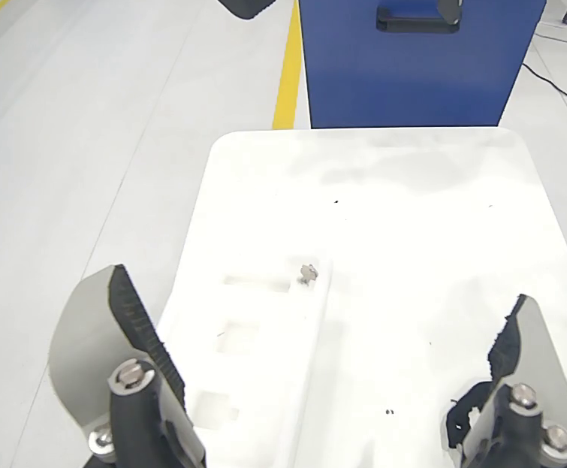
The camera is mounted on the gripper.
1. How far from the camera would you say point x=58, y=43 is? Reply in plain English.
Point x=58, y=43 sits 2.502 m from the camera.
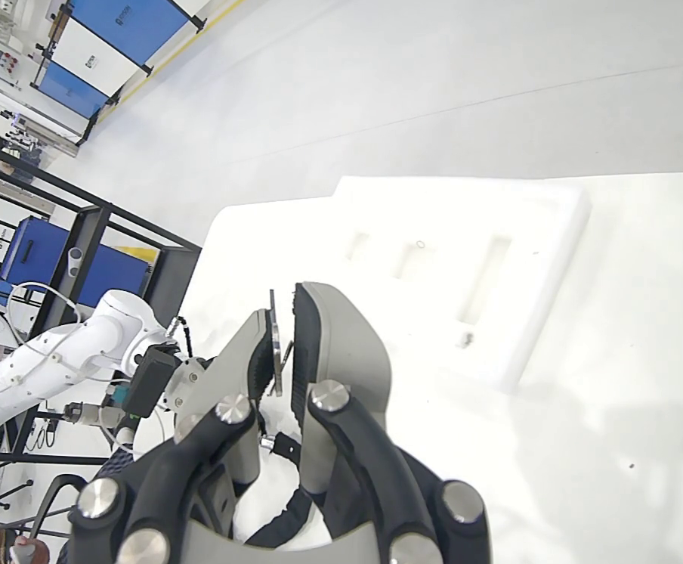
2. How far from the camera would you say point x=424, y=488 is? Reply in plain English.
Point x=424, y=488 sits 0.073 m from the camera.
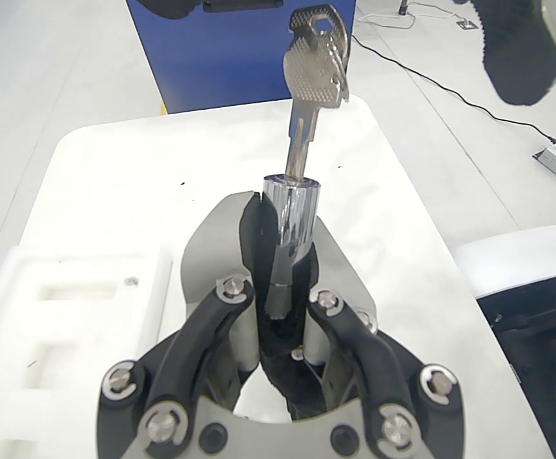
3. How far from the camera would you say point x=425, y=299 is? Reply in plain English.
Point x=425, y=299 sits 0.374 m from the camera.
